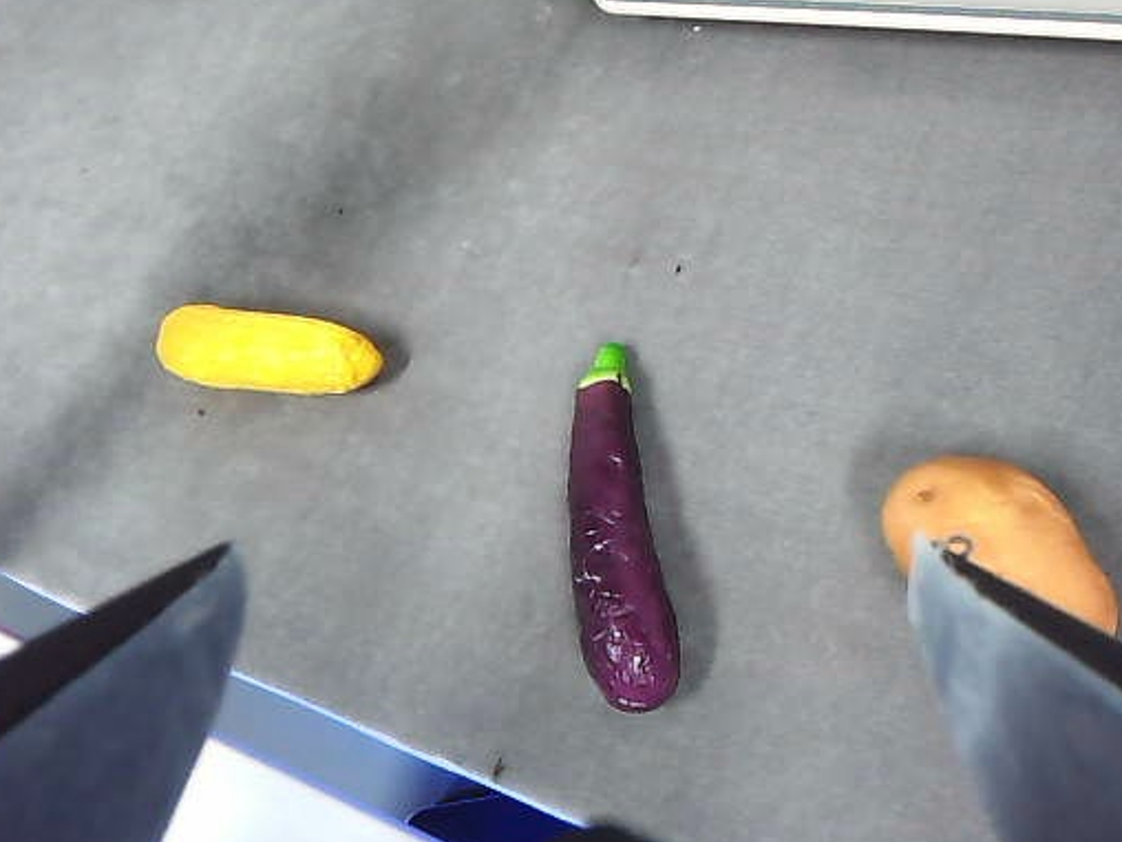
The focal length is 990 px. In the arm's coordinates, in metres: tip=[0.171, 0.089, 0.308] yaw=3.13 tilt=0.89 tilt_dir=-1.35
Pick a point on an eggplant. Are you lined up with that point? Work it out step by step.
Eggplant: at (617, 544)
Spot straight below the gripper: (792, 791)
Offset right in the image ~ -0.059 m
Offset up in the image ~ 0.091 m
Image right, in the arm's axes = (cos(yaw), sin(yaw)) = (cos(3.13), sin(3.13)) = (-1.000, 0.012)
Image up, in the arm's axes = (-sin(yaw), cos(yaw)) = (-0.012, -1.000)
Move = offset right * image right + offset up * image up = -0.059 * (-1.000, 0.012) + 0.091 * (-0.012, -1.000) = (0.058, -0.092) m
Goal = tip + move = (0.171, 0.089) + (0.058, -0.092) = (0.229, -0.003) m
Length of the move = sqrt(0.058**2 + (-0.092)**2) = 0.109 m
Lined up (within 0.02 m)? 0.109 >= 0.02, so no
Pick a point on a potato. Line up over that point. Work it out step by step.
Potato: at (997, 535)
Spot straight below the gripper: (792, 791)
Offset right in the image ~ 0.084 m
Offset up in the image ~ 0.076 m
Image right, in the arm's axes = (cos(yaw), sin(yaw)) = (cos(3.13), sin(3.13)) = (-1.000, 0.012)
Image up, in the arm's axes = (-sin(yaw), cos(yaw)) = (-0.012, -1.000)
Move = offset right * image right + offset up * image up = 0.084 * (-1.000, 0.012) + 0.076 * (-0.012, -1.000) = (-0.085, -0.075) m
Goal = tip + move = (0.171, 0.089) + (-0.085, -0.075) = (0.086, 0.014) m
Length of the move = sqrt((-0.085)**2 + (-0.075)**2) = 0.113 m
Lined up already (within 0.02 m)? 0.113 >= 0.02, so no
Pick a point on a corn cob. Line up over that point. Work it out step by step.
Corn cob: at (268, 348)
Spot straight below the gripper: (792, 791)
Offset right in the image ~ -0.239 m
Offset up in the image ~ 0.208 m
Image right, in the arm's axes = (cos(yaw), sin(yaw)) = (cos(3.13), sin(3.13)) = (-1.000, 0.012)
Image up, in the arm's axes = (-sin(yaw), cos(yaw)) = (-0.012, -1.000)
Move = offset right * image right + offset up * image up = -0.239 * (-1.000, 0.012) + 0.208 * (-0.012, -1.000) = (0.237, -0.211) m
Goal = tip + move = (0.171, 0.089) + (0.237, -0.211) = (0.408, -0.122) m
Length of the move = sqrt(0.237**2 + (-0.211)**2) = 0.317 m
Lined up already (within 0.02 m)? 0.317 >= 0.02, so no
